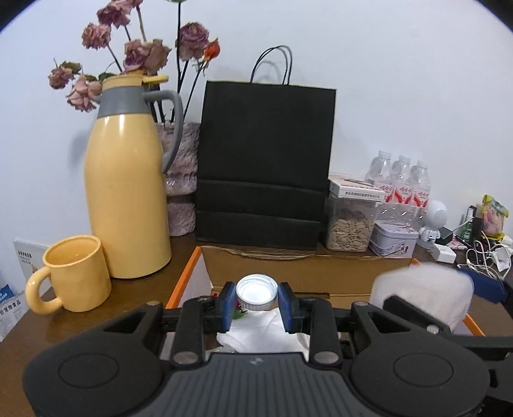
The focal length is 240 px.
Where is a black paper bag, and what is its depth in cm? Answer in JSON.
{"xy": [263, 160], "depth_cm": 43.5}
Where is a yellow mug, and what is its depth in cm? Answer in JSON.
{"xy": [75, 276], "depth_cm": 23.3}
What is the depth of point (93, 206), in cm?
29.3
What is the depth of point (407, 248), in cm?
46.7
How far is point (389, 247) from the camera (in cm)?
46.0
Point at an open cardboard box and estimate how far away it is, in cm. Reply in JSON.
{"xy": [289, 273], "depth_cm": 32.7}
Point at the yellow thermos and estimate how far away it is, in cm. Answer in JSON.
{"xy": [127, 192], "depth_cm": 29.7}
